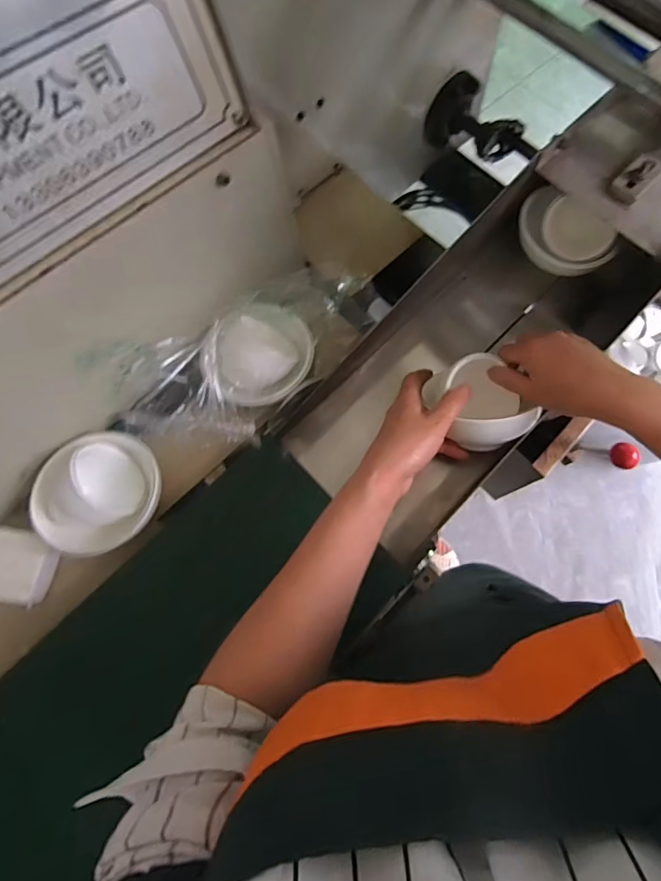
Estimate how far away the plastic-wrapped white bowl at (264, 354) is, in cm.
49.8
